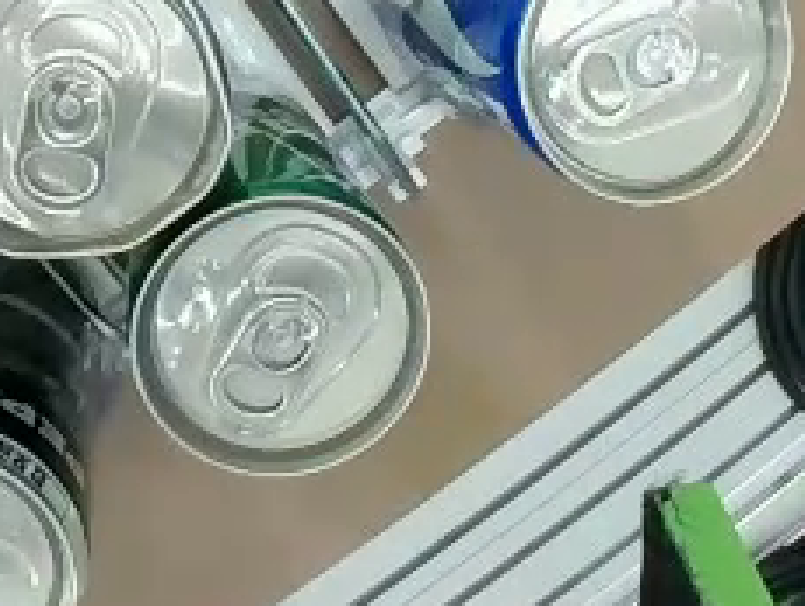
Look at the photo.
- the green can at x=281, y=331 observed depth: 21.1 cm
- breadth of the green can at x=281, y=331: 5.0 cm
